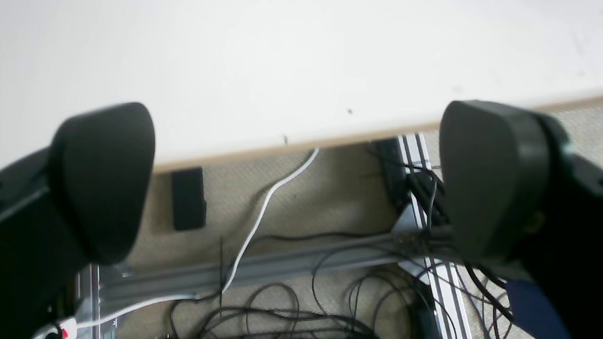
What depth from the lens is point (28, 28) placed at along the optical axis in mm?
235

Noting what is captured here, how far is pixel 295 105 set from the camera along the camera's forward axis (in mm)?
196

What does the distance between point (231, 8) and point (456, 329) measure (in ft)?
2.776

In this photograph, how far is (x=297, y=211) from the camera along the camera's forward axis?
0.947 m

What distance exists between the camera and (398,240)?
0.863 m

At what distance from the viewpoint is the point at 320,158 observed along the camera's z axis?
3.148 feet

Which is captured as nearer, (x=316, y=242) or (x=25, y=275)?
(x=25, y=275)

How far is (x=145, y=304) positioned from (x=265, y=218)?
0.349m

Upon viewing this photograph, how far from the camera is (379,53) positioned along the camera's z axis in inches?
7.62

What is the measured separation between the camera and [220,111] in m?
0.203

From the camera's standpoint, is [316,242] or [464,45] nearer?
[464,45]

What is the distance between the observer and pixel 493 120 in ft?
0.243

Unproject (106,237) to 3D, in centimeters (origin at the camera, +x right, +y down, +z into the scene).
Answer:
(-4.2, 1.4, 8.3)

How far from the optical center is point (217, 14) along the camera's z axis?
214 mm

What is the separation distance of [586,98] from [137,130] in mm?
197

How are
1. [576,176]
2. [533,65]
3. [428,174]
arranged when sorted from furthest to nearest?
[428,174] > [533,65] > [576,176]

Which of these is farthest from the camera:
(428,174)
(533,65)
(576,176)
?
(428,174)

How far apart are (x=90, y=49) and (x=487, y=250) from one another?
0.779ft

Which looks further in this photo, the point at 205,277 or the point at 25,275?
the point at 205,277

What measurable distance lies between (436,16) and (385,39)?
1.15 inches

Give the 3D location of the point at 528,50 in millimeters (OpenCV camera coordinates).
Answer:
(112, -59, 182)

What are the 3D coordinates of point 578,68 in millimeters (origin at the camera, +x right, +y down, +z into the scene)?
(134, -49, 177)

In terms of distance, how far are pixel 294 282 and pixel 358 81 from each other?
79.9 centimetres
